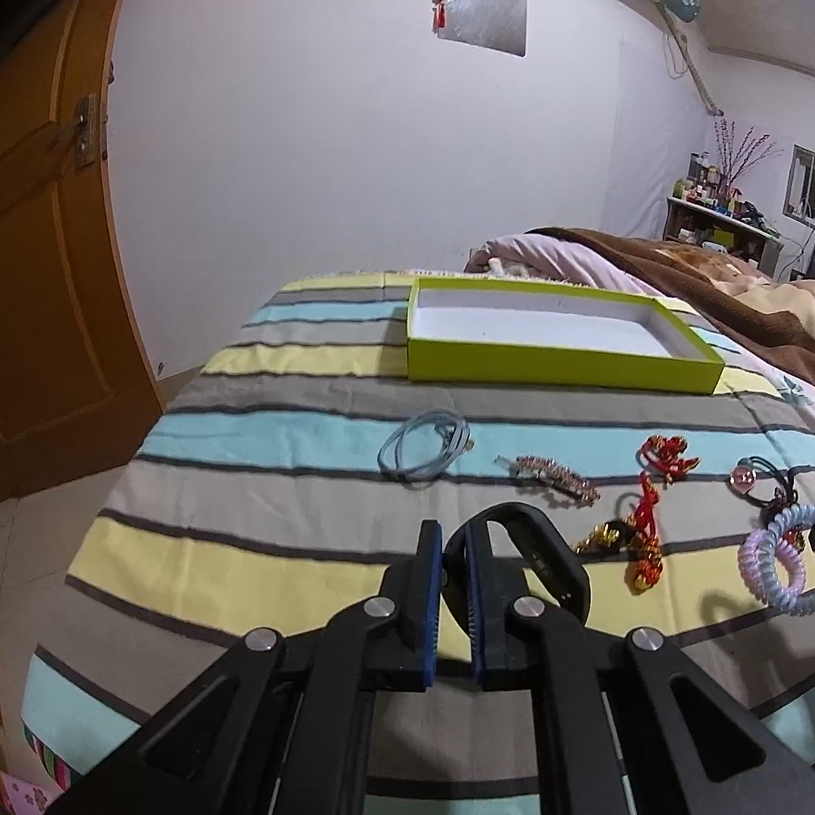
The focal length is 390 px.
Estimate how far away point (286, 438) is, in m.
0.226
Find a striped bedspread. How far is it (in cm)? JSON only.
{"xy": [253, 510], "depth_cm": 18.2}
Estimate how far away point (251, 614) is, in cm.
13.8
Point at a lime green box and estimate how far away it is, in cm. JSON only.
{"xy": [473, 329], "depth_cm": 35.2}
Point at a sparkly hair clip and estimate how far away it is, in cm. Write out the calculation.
Location: (552, 474)
Endpoints: (514, 460), (599, 494)
Size in the image = √((599 - 514)² + (494 - 460)²) = 92 px
Actual size ≈ 5.2 cm
Depth = focal length · actual size / size in the image = 390 · 5.2 / 92 = 22.0 cm
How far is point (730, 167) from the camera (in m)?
1.600
